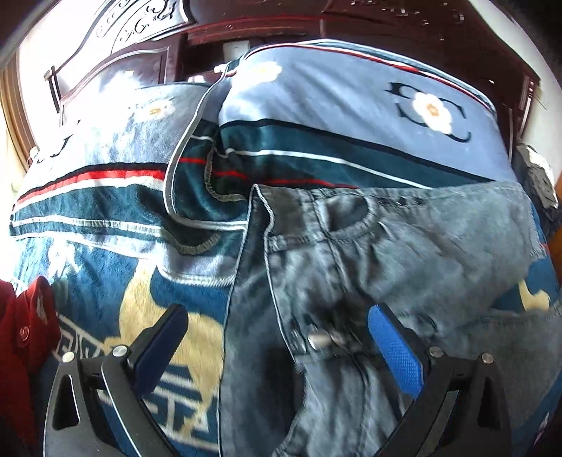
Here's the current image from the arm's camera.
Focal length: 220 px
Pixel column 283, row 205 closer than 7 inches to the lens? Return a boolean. false
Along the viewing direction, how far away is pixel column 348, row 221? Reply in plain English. The distance from the camera to pixel column 348, row 221 is 8.6 inches.
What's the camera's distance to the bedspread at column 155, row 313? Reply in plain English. The estimated depth of the bedspread at column 155, row 313 from the camera is 7.3 inches.
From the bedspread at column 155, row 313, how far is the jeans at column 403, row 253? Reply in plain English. Measured point to point, the bedspread at column 155, row 313 and the jeans at column 403, row 253 are 10.1 inches apart.
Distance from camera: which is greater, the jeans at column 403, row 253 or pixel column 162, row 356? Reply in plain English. In this photo, of the jeans at column 403, row 253 and pixel column 162, row 356, the more distant one is the jeans at column 403, row 253.
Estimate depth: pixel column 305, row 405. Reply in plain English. The depth of pixel column 305, row 405 is 5.0 inches.
